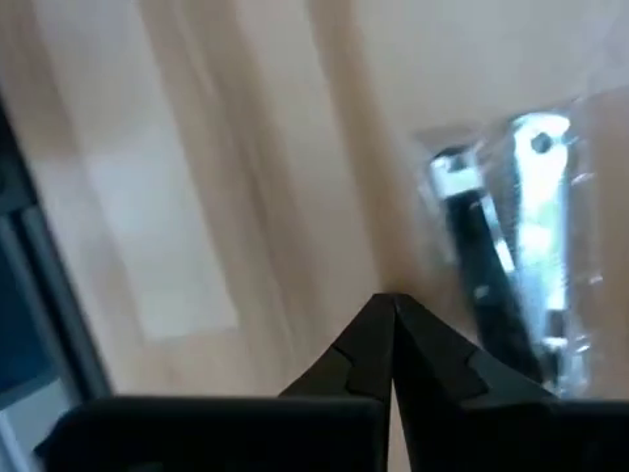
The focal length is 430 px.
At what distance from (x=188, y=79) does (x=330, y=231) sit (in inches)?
2.06

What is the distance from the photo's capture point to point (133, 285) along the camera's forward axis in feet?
0.430

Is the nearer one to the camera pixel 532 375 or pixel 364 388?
pixel 364 388

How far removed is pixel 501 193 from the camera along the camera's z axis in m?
0.091

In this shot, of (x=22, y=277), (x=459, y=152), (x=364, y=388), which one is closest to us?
(x=364, y=388)

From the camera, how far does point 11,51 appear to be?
12.5cm

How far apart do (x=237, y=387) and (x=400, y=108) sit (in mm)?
91

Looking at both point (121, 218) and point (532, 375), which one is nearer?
point (532, 375)

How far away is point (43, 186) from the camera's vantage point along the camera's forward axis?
0.133 meters

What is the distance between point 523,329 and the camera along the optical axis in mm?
96

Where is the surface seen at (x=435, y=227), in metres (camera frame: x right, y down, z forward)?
(0.028, -0.002, 0.098)

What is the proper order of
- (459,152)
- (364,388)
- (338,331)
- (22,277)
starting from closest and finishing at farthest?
(364,388), (459,152), (338,331), (22,277)

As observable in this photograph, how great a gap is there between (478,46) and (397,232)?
0.044 meters

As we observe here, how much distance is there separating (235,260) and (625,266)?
0.094m

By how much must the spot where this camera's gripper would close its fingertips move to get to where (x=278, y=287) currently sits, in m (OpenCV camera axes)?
(-0.029, -0.005, 0.007)

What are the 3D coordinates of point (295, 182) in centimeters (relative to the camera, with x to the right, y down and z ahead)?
(-0.4, -1.3, 10.7)

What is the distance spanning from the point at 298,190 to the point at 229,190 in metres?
0.019

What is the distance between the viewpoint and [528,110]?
86mm

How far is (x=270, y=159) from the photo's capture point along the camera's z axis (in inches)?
4.23

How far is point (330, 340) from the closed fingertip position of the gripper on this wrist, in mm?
19

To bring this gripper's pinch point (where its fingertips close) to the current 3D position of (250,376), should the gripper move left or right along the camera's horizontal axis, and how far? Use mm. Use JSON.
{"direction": "left", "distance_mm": 38}

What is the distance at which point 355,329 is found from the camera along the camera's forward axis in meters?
0.082

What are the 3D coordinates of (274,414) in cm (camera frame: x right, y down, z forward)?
(-0.3, 1.5, 3.5)

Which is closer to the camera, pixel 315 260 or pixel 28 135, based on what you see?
pixel 315 260

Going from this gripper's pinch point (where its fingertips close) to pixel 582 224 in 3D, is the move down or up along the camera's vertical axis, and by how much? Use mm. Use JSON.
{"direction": "up", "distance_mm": 21}

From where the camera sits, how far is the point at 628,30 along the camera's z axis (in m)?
0.077

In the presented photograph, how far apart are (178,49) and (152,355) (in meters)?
0.089
